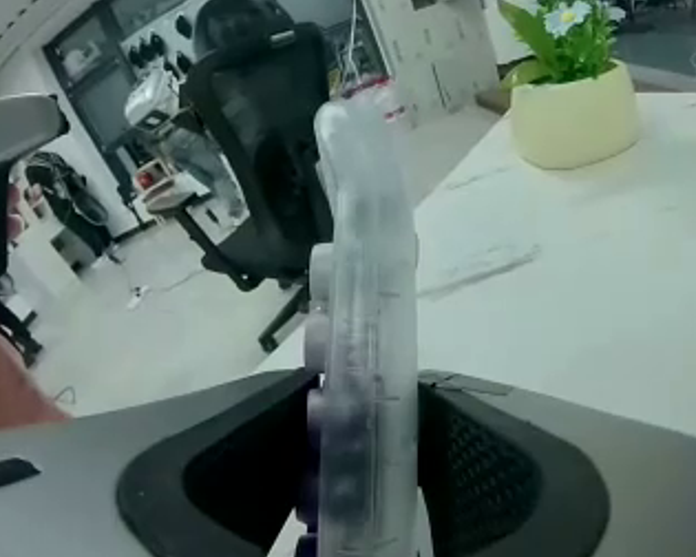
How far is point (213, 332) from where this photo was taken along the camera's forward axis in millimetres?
1646

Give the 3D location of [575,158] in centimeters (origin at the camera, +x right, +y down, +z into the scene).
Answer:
(20.3, -10.0, 24.5)

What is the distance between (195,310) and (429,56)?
2.603 meters

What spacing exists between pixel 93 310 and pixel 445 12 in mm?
3832

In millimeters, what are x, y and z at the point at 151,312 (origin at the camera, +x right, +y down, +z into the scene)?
(-1281, 260, 2057)

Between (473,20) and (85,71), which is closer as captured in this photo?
(473,20)

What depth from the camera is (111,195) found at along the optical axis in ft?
11.438

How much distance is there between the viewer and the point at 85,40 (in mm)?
2584

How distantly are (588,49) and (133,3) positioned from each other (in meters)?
4.241

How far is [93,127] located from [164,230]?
1689mm

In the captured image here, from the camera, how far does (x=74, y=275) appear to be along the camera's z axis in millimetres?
3338

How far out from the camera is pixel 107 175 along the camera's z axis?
11.054 ft

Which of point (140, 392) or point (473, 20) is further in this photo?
point (473, 20)

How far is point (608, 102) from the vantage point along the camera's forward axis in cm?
20.9

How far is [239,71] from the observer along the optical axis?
64.1 centimetres

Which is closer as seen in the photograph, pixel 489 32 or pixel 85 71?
pixel 489 32

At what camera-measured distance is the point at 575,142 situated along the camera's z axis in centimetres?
23.7
